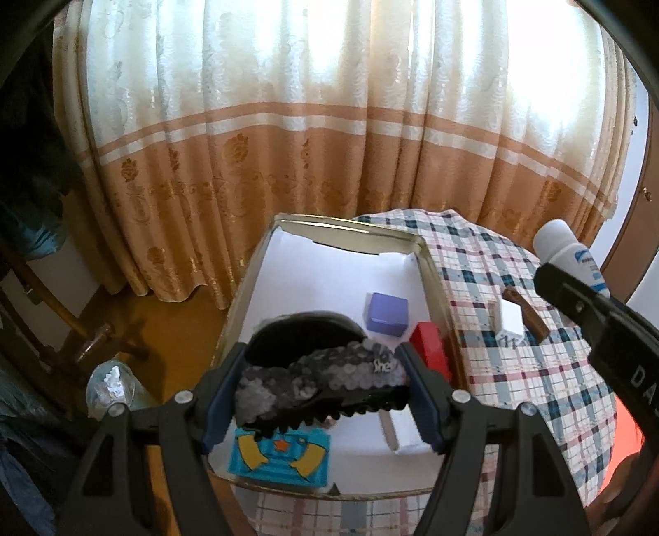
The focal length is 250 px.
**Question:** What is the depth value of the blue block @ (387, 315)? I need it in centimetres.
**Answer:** About 24.0 centimetres

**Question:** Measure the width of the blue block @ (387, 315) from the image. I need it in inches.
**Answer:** About 1.7 inches

